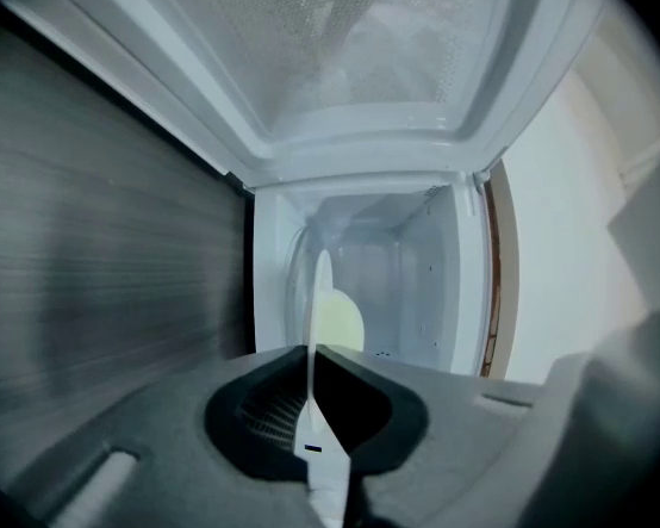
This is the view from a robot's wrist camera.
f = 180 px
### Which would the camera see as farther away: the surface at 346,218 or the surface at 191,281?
The surface at 346,218

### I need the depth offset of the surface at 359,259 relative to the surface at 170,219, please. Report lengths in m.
About 0.336 m

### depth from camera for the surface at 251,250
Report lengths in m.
About 0.202 m

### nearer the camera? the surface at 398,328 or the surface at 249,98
The surface at 249,98

